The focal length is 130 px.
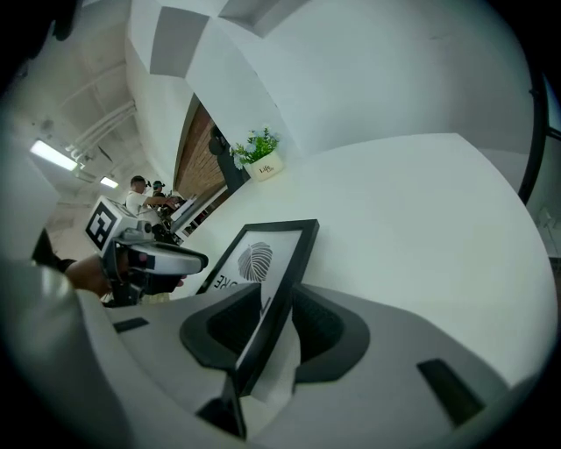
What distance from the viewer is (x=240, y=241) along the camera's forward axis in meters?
0.238

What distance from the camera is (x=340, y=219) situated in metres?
0.171

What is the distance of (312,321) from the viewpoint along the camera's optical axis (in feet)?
0.247

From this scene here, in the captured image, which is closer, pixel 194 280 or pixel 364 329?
pixel 364 329

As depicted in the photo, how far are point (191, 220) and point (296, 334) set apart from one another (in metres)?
1.386

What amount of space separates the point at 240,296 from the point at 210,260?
22.8 cm

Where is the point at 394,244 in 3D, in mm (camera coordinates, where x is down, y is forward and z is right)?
(23, 109, 116)

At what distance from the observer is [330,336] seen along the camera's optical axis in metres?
0.058

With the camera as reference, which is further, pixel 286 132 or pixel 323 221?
pixel 286 132

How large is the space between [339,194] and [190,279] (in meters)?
0.351

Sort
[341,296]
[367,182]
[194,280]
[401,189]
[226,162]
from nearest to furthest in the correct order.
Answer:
[341,296] → [401,189] → [367,182] → [194,280] → [226,162]

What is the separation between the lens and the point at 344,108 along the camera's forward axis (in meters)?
0.331

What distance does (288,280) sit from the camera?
0.131 m

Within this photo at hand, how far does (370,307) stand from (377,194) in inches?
6.54

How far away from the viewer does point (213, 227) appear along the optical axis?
0.405m

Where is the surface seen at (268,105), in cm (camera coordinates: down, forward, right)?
(-42.8, 39.5, -4.3)

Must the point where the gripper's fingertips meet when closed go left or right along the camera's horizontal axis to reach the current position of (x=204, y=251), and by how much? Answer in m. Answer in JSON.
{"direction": "left", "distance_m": 0.189}

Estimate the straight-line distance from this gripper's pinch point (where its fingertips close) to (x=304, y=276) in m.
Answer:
0.045

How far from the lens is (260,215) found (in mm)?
295

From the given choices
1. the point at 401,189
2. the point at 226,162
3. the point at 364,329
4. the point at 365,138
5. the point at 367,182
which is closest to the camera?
the point at 364,329

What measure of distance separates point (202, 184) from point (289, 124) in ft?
7.307

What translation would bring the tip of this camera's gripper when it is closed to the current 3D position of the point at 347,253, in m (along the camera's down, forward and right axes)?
(-0.020, 0.026, 0.080)

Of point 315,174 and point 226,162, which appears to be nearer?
point 315,174

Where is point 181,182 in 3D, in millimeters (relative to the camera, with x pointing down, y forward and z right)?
(-1002, 2861, -2537)

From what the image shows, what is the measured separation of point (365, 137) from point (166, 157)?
9.364ft

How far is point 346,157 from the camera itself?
1.010ft

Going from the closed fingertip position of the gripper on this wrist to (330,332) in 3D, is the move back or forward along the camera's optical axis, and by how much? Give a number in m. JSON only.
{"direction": "back", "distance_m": 0.048}
